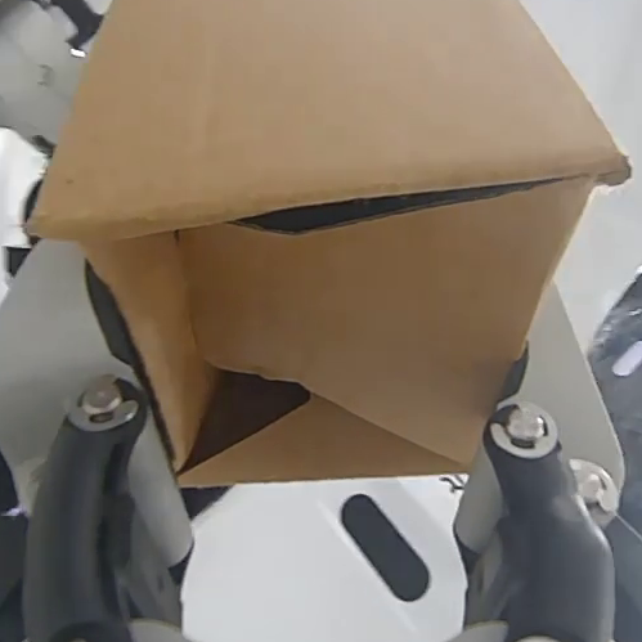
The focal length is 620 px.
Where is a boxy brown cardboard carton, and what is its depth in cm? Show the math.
Pixel: (326, 182)
Edge pixels: (43, 236), (583, 206)
Size in the image = √((583 - 43)² + (236 - 206)²) = 541 px
Actual size ≈ 7.5 cm
Distance from the camera = focal length × actual size / size in the image = 620 × 7.5 / 541 = 8.6 cm
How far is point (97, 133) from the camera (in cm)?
9.0
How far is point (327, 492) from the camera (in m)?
0.38
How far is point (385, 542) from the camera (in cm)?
34.9
